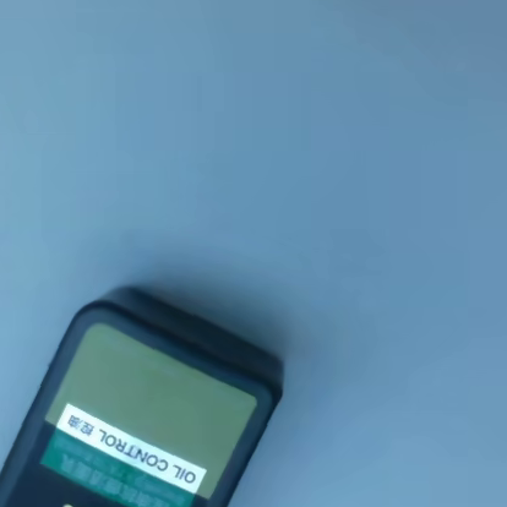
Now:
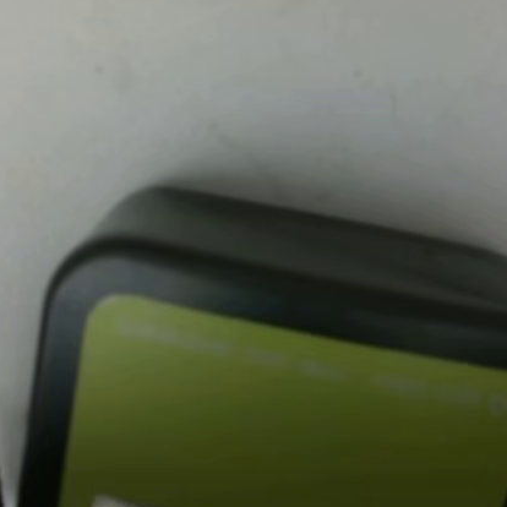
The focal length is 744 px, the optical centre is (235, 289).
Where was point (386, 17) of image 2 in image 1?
[246, 239]
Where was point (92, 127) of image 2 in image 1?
[105, 252]
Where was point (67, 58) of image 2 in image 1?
[102, 220]
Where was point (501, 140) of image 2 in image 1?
[288, 305]
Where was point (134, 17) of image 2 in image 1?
[136, 210]
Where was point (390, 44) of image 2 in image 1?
[246, 250]
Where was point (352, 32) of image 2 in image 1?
[230, 241]
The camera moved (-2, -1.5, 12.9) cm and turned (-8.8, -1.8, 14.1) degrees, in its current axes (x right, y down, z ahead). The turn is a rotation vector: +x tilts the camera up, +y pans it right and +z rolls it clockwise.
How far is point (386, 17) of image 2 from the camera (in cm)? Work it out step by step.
Match in image 1: (246, 239)
Lens distortion: small
With the camera's turn undone = (246, 239) rotated by (8.8, 1.8, -14.1) degrees = (243, 119)
Disparity in x = 243 - 386 = -143 px
Pixels from centre = 243 - 235 = 8 px
Depth = (focal length × move right - pixels from centre × move ahead) / disparity = (744 × (-2) - 8 × 12.9) / (-143) = (-1488 - 103.2) / (-143) = -1591.2 / (-143) = 11.1 cm
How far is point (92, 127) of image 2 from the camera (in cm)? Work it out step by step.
Match in image 1: (105, 252)
Lens distortion: small
With the camera's turn undone = (105, 252) rotated by (8.8, 1.8, -14.1) degrees = (108, 168)
Disparity in y = 168 - 127 = 41 px
Pixels from centre = 168 - 289 = -121 px
Depth = (focal length × move down - pixels from centre × move ahead) / disparity = (744 × (-1.5) - (-121) × 12.9) / 41 = (-1116 - (-1560.9)) / 41 = 444.9 / 41 = 10.9 cm
